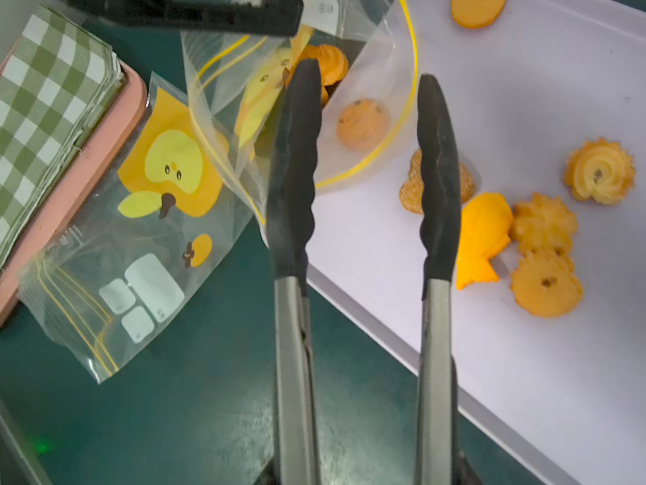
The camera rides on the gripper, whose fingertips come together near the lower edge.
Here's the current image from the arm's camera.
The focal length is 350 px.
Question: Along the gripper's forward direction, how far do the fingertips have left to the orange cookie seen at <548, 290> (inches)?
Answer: Still 5.3 inches.

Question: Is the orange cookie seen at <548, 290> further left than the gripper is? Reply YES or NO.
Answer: NO

